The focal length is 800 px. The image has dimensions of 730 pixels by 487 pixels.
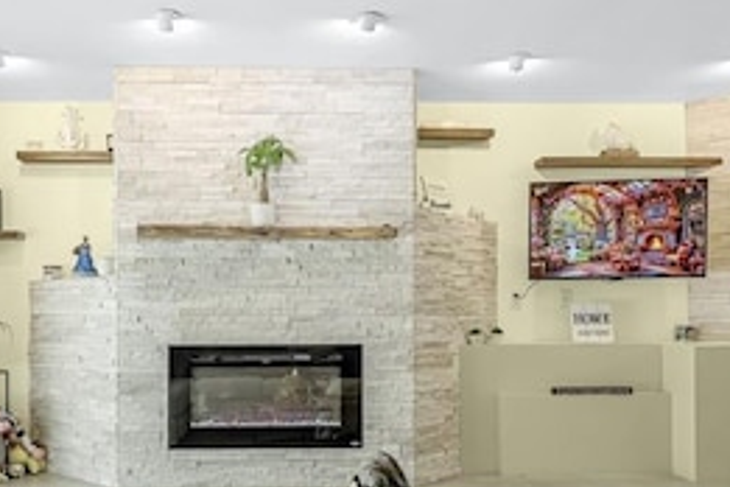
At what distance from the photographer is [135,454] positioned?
4.14 metres

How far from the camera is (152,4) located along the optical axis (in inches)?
140

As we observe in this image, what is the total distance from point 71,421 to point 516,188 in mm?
3129

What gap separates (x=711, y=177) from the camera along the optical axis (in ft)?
17.6

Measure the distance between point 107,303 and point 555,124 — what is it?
3058mm

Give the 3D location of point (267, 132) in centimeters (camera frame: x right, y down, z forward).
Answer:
(-57, -59, 448)

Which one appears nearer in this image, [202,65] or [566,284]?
[202,65]

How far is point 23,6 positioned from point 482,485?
3.32 metres

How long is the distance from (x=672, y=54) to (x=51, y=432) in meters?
4.07

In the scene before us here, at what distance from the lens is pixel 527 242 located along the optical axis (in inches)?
206

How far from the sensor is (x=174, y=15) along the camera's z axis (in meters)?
3.69

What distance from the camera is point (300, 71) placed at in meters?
4.55

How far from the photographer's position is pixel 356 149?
4.54 m

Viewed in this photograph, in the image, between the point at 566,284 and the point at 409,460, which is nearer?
the point at 409,460

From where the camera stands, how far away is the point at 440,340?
15.3 ft

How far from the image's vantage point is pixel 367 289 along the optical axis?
174 inches

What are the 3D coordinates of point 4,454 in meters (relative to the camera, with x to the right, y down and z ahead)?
(-2.08, 1.21, 4.25)

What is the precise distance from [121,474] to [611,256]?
10.4ft

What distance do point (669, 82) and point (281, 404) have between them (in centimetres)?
295

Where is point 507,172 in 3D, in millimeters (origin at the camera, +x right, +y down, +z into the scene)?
(882, -422, 5340)
